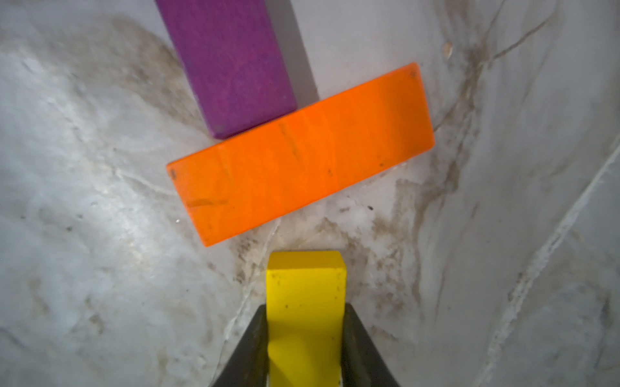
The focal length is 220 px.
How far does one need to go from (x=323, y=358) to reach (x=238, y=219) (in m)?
0.061

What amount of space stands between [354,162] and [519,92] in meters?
0.086

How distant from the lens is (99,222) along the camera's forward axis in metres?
0.081

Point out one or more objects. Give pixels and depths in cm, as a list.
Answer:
- yellow block (306,278): 8.0 cm
- purple block (227,67): 6.4 cm
- orange block (298,154): 7.2 cm

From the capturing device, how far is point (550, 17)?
0.091 metres

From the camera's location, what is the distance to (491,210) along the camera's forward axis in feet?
0.343

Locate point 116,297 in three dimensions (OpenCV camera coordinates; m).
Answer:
(-0.075, 0.039, 0.087)

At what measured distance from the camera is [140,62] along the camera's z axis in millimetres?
73

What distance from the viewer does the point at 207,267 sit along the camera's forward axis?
9.0 centimetres

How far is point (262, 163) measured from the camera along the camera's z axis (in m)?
0.071

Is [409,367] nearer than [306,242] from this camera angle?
No

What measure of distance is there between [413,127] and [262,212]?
0.060 meters

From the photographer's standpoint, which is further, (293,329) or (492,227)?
(492,227)

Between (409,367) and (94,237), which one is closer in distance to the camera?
(94,237)

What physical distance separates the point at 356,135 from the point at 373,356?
0.065 m

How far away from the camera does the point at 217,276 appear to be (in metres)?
0.091

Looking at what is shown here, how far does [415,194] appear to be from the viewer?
97 mm

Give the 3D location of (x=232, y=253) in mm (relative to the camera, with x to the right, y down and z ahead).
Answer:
(-30, 24, 90)
